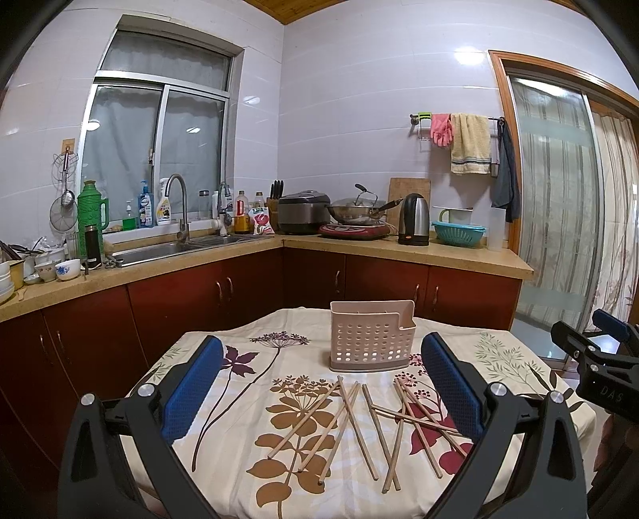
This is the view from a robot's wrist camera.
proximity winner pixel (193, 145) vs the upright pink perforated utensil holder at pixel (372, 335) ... upright pink perforated utensil holder at pixel (372, 335)
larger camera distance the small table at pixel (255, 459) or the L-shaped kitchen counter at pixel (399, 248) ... L-shaped kitchen counter
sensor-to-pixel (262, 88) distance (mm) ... 1554
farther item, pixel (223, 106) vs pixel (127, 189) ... pixel (223, 106)
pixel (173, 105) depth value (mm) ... 1185
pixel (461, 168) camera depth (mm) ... 1089
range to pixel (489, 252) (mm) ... 912
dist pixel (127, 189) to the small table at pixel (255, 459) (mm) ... 1539
